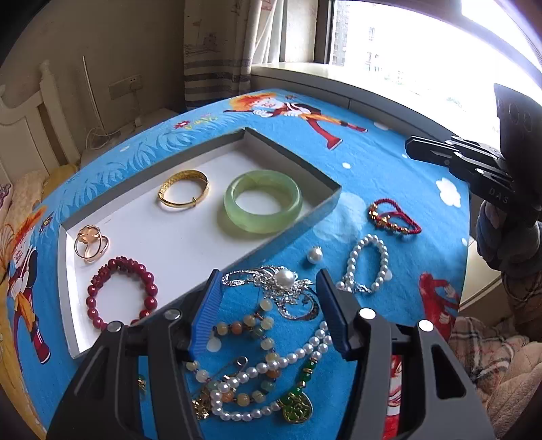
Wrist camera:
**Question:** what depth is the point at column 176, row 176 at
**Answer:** 24.2 cm from the camera.

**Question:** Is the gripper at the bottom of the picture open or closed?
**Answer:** Partly open, around a brooch.

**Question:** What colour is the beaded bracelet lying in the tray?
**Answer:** The beaded bracelet in the tray is dark red.

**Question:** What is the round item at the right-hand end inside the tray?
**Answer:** It is a pale green bangle.

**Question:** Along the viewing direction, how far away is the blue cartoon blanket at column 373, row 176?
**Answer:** The camera is 26.8 cm from the blue cartoon blanket at column 373, row 176.

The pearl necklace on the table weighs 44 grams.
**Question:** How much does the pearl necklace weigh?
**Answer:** The pearl necklace weighs 44 grams.

